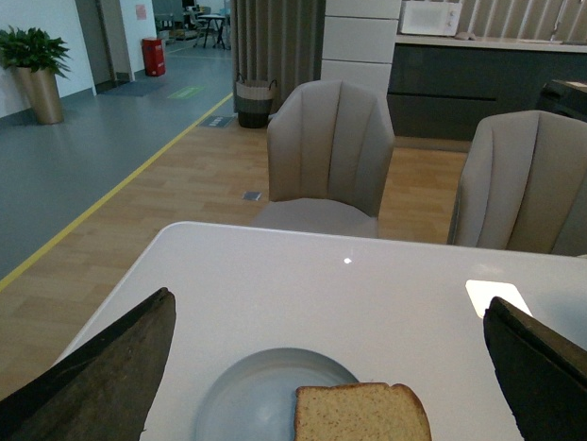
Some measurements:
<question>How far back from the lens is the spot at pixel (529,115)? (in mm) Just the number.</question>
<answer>969</answer>
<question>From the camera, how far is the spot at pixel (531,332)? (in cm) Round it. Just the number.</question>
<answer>8</answer>
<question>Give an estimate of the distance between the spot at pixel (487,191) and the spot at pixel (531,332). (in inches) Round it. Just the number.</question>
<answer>39</answer>
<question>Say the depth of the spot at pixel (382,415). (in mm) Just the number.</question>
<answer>390</answer>
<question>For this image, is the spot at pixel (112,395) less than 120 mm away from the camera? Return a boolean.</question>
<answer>True</answer>
